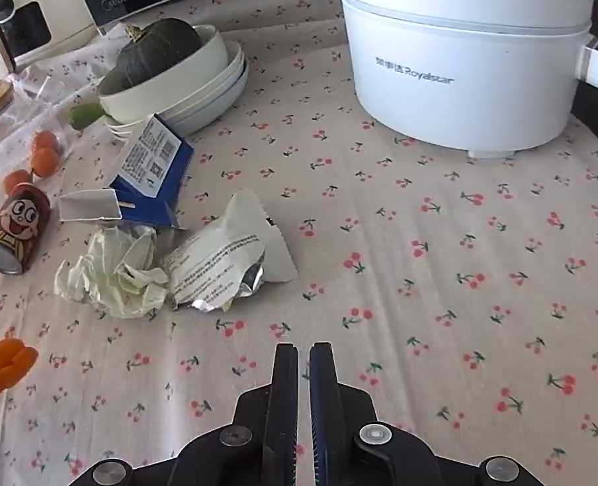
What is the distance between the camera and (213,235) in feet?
0.863

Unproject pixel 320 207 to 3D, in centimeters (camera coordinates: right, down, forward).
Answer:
(1.6, -2.6, 30.1)

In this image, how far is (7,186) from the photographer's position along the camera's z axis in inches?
16.03

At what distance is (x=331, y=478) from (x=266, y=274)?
7.42 inches

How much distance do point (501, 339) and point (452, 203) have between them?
11.2 centimetres

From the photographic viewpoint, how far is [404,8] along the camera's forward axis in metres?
0.240

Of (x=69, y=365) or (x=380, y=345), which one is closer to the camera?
(x=380, y=345)

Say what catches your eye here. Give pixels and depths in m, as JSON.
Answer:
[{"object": "tipped red can", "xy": [16, 226], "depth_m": 0.324}, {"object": "torn foil wrapper", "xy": [228, 260], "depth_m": 0.251}, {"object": "blue carton", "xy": [151, 177], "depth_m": 0.327}, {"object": "white electric pot", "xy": [466, 43], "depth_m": 0.233}, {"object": "crumpled tissue", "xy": [116, 276], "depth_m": 0.255}]

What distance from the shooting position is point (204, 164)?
36.4 cm

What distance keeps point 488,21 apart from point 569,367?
0.715 ft

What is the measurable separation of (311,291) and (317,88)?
260 mm

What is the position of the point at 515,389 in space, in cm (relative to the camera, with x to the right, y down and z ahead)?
(11.5, 7.7, 18.4)

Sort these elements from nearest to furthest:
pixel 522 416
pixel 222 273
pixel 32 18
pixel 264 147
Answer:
pixel 522 416, pixel 222 273, pixel 264 147, pixel 32 18

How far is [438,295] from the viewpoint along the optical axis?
0.234 meters

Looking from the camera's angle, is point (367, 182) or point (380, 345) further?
point (367, 182)

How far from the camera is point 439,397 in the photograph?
0.630 ft

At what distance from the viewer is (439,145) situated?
309 mm

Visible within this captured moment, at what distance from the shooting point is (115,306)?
0.791 ft
